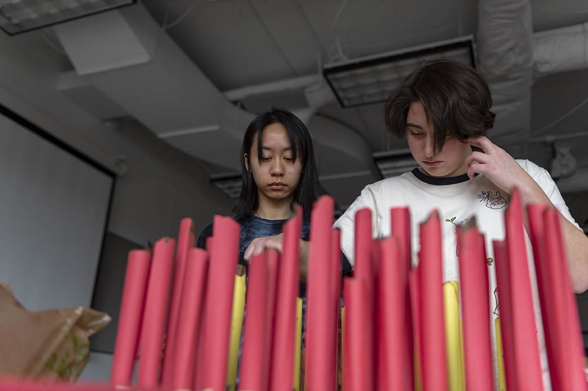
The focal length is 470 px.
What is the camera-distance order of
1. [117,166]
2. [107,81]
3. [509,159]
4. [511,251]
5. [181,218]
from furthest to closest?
1. [181,218]
2. [117,166]
3. [107,81]
4. [509,159]
5. [511,251]

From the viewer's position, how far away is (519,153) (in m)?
3.64

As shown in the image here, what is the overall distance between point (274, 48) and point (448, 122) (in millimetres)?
2720

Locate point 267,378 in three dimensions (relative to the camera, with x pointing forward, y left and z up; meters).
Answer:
(0.39, 0.02, -0.15)

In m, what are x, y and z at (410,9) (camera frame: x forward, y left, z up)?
(2.89, -0.72, 1.15)

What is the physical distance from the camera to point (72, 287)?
3211 mm

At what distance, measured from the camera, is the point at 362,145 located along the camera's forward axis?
427 cm

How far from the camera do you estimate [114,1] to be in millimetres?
2252

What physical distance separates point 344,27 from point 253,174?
7.38ft

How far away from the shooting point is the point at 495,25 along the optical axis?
245 cm

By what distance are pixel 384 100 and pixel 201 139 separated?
1373 millimetres

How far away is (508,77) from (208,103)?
6.33 ft

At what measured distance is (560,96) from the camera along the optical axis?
3611 mm

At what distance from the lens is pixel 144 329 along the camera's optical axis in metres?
0.41

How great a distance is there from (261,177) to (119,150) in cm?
322

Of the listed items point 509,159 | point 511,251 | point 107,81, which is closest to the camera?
point 511,251

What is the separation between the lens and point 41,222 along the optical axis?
304 cm

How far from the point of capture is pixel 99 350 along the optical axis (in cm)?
338

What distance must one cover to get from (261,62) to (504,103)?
5.56 feet

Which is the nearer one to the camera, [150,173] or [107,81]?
[107,81]

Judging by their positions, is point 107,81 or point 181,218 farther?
point 181,218

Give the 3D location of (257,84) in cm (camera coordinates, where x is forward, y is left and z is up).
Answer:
(365, 28, 86)
